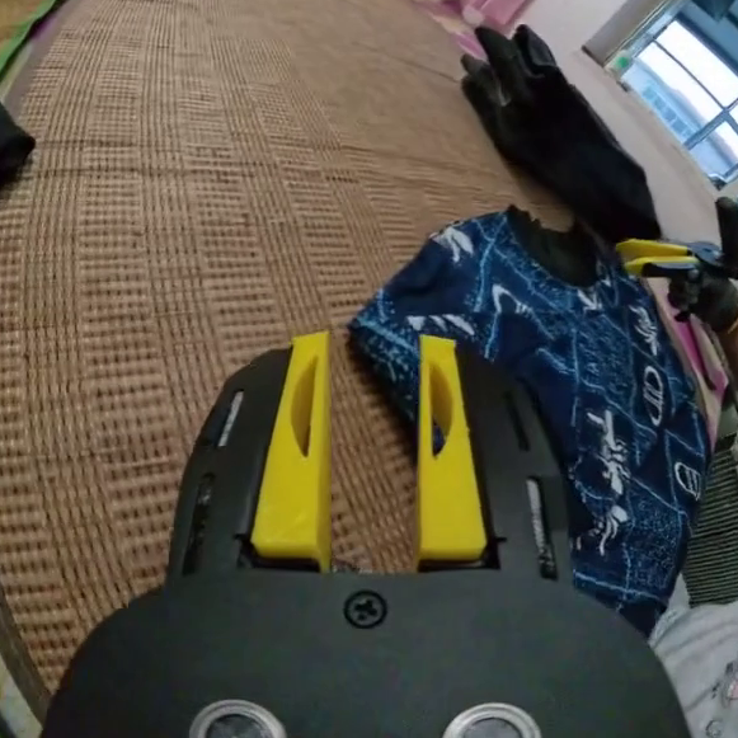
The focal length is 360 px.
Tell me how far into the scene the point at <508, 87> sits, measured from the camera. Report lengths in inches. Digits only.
14.9
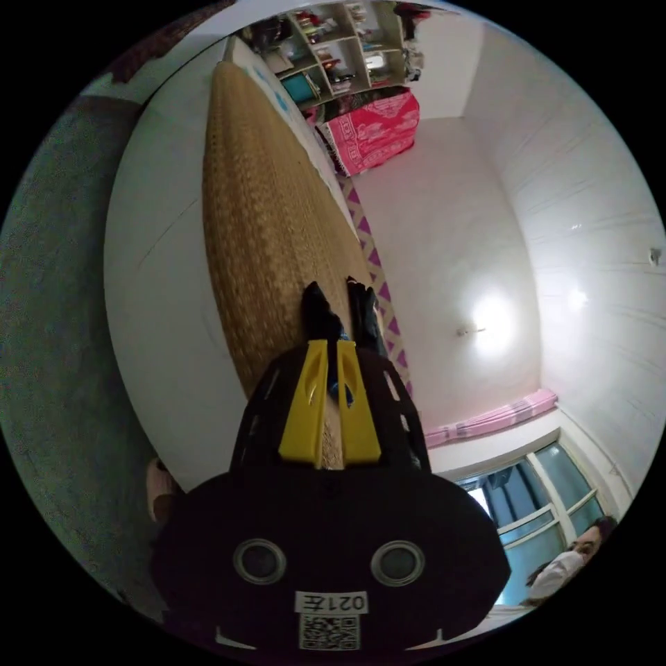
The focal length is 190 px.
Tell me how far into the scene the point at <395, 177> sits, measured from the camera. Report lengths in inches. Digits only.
71.6
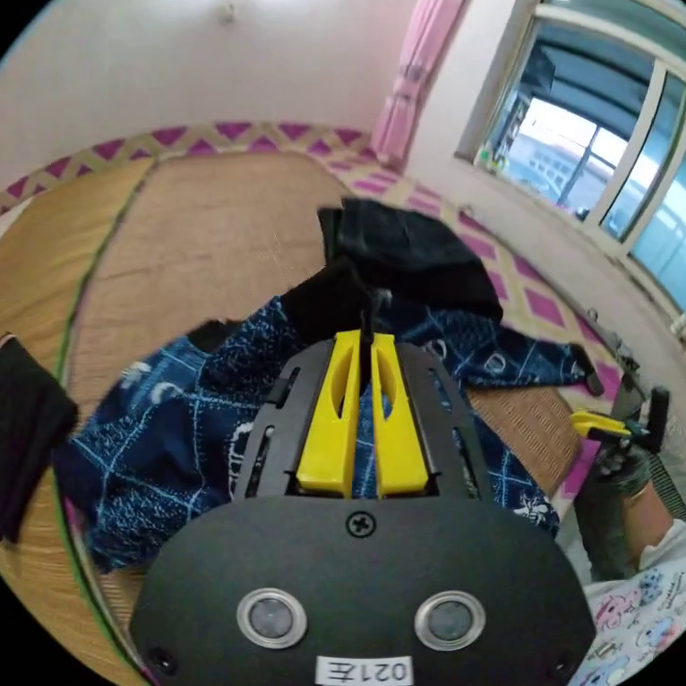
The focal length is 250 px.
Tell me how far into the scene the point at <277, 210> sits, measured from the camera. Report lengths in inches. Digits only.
29.7
